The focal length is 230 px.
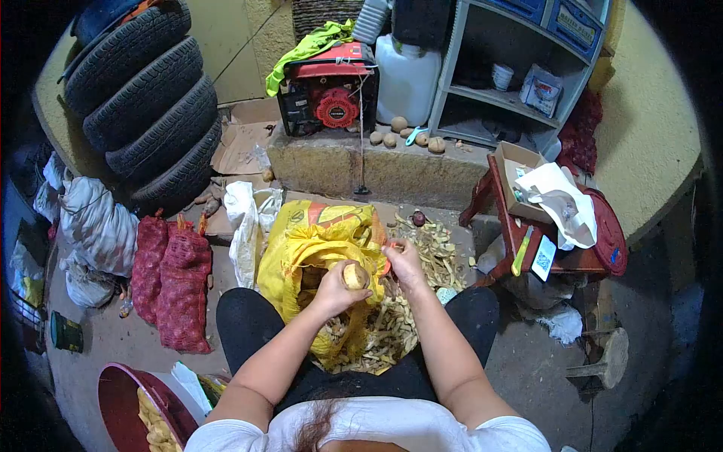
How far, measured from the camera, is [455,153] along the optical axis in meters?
0.84

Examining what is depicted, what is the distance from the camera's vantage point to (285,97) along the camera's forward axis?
72.0 centimetres

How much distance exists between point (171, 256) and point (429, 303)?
999mm

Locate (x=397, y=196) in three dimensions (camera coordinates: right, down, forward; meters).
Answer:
(0.183, -0.154, 1.069)

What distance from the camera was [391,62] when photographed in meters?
0.65

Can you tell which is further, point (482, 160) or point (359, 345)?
point (482, 160)

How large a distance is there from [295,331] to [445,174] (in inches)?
32.55

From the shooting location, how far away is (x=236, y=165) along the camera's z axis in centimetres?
103.2

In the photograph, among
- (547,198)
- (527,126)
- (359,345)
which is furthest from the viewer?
(527,126)

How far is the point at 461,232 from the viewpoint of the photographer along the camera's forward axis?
1032 millimetres

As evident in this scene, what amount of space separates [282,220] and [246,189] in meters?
0.19

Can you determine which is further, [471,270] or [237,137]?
[237,137]

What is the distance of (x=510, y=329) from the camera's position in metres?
0.80

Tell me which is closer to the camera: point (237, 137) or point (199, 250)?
point (199, 250)

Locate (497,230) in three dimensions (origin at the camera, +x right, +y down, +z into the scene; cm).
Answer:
(72.5, 0.4, 105.6)

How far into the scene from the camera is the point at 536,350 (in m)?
0.73

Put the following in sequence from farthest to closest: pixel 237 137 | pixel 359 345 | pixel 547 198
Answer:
1. pixel 237 137
2. pixel 359 345
3. pixel 547 198

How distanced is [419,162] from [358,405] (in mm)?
836

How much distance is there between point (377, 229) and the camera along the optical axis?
0.83m

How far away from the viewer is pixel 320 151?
87.9 centimetres

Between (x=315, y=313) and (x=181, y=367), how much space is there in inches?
22.23

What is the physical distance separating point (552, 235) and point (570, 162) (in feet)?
2.06

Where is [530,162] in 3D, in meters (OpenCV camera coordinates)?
(0.674, -0.261, 0.693)
